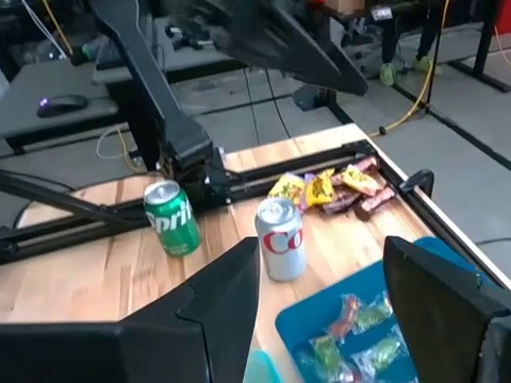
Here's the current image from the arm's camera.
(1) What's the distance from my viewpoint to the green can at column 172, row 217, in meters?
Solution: 0.521 meters
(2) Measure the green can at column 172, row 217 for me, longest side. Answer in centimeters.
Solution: 12.7 centimeters
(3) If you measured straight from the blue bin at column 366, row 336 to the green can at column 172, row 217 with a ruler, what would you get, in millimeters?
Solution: 322 millimeters
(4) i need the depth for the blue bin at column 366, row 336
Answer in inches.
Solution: 17.2 inches
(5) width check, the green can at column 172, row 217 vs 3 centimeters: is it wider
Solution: yes
